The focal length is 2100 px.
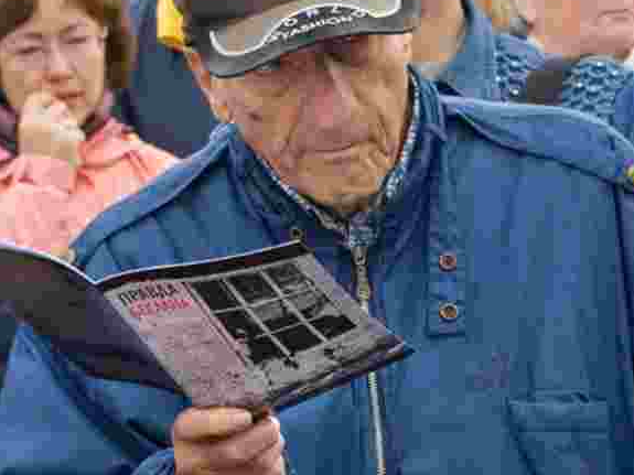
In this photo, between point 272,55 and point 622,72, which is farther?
point 622,72

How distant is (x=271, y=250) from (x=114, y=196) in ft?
9.19

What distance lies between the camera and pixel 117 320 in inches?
88.2

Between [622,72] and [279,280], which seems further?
[622,72]

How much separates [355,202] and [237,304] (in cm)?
35

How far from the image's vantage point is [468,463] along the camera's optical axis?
2.55 meters

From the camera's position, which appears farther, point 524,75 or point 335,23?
point 524,75

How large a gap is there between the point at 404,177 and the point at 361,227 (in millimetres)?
84

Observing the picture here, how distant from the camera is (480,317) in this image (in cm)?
261

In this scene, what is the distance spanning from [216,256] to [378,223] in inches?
8.5

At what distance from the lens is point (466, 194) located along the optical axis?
2680 mm

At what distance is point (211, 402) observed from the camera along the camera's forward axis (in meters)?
2.29

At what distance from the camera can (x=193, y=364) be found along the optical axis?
7.52ft

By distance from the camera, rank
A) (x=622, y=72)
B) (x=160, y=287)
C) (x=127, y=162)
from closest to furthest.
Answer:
(x=160, y=287)
(x=622, y=72)
(x=127, y=162)

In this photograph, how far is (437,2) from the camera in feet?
13.5

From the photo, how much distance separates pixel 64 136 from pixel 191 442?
9.30 feet

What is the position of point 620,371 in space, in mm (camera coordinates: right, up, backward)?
(379, -168, -2631)

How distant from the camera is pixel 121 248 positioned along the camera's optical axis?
270 centimetres

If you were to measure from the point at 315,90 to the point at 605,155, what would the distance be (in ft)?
1.29

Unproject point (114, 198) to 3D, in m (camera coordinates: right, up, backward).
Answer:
(-0.50, 0.09, -5.15)

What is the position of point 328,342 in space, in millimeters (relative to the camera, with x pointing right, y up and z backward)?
(12, -117, -2349)

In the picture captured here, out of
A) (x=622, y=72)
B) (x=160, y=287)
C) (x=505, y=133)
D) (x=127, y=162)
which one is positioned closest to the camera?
(x=160, y=287)

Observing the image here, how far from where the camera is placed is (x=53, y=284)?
7.37 ft
